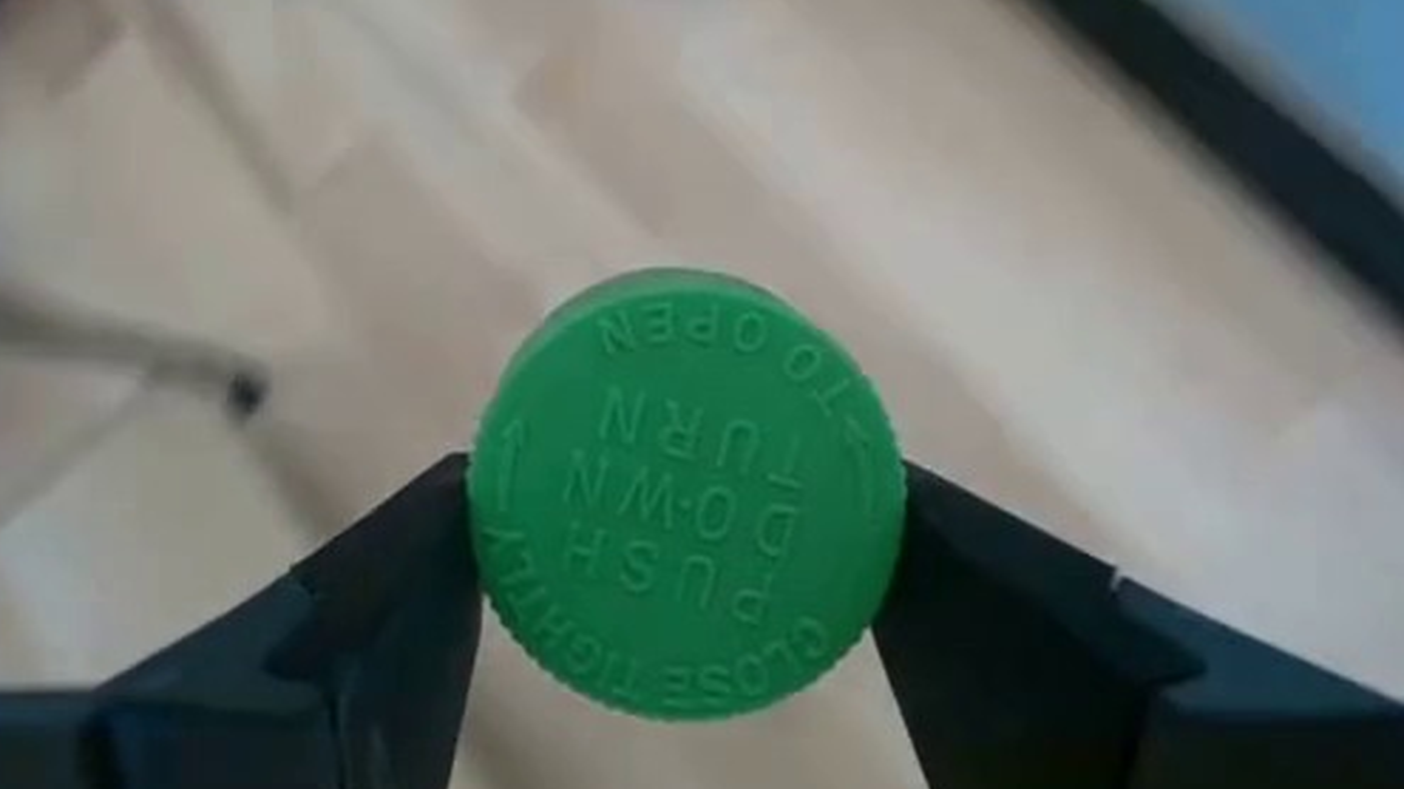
What width must the gripper clear to close on the green cap @ x=687, y=469?
A) 3.0 cm B) 6.7 cm C) 4.4 cm
Answer: C
Guess how far the green cap @ x=687, y=469 is from the lens.
A) 14.2 cm B) 6.0 cm C) 9.2 cm
Answer: C
